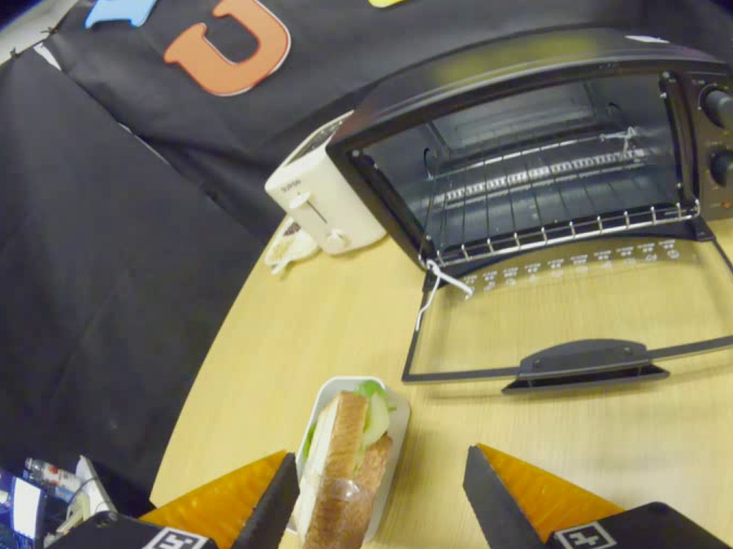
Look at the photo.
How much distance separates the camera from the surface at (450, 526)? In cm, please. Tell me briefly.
Estimated at 17.9 centimeters.
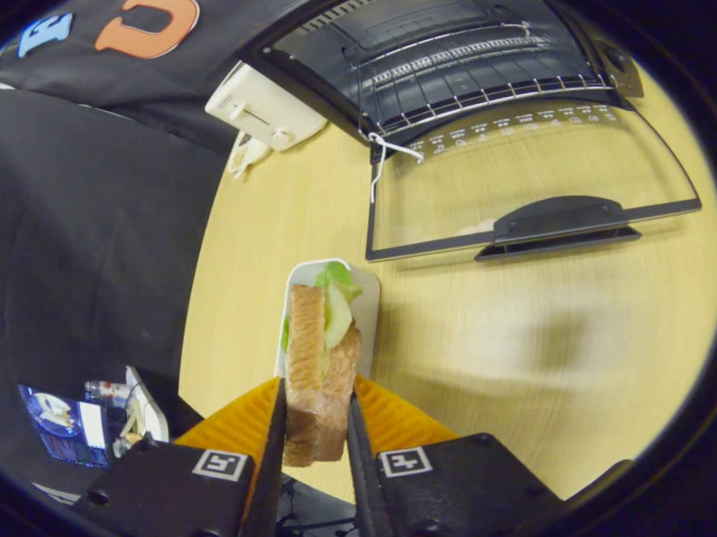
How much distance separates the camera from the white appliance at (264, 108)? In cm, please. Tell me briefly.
Estimated at 28.8 centimeters.
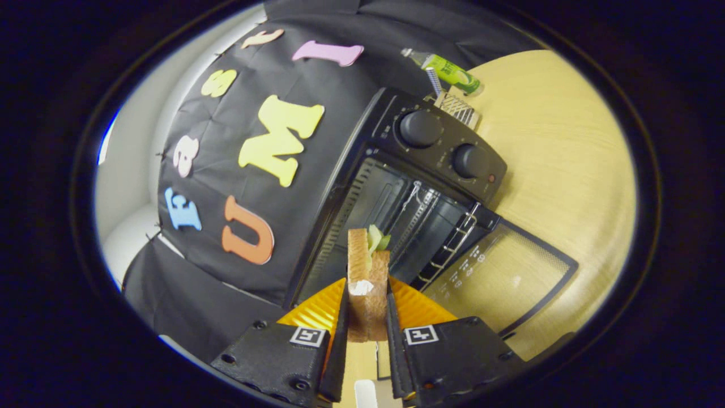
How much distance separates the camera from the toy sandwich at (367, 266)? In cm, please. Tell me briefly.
Estimated at 12.5 centimeters.
